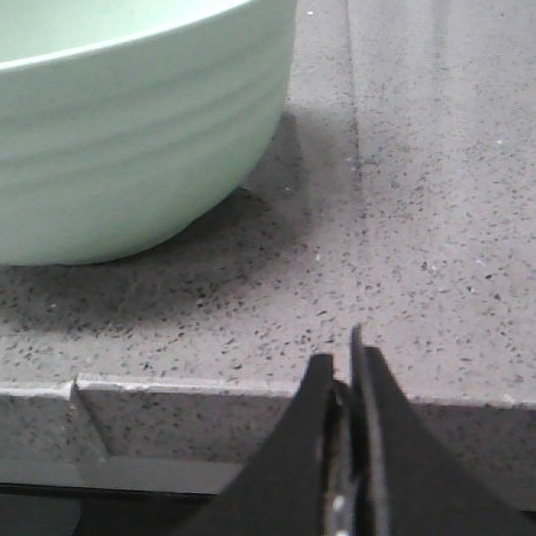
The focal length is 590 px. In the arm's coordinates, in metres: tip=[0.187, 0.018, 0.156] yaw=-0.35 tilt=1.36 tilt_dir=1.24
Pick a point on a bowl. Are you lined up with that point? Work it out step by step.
Bowl: pixel (102, 119)
Spot straight below the gripper: (372, 534)
Offset right in the picture ≈ -0.064 m
Offset up in the picture ≈ 0.073 m
Picture right, in the arm's axes = (cos(yaw), sin(yaw)) = (cos(-0.35), sin(-0.35)) = (0.939, -0.343)
Picture up, in the arm's axes = (-sin(yaw), cos(yaw)) = (0.343, 0.939)
Move = offset right × picture right + offset up × picture up = -0.064 × (0.939, -0.343) + 0.073 × (0.343, 0.939) = (-0.035, 0.090) m
Goal = tip + move = (0.187, 0.018) + (-0.035, 0.090) = (0.152, 0.108) m
Length of the move = √((-0.035)² + 0.090²) = 0.097 m
Lined up (within 0.02 m)? 0.097 ≥ 0.02, so no
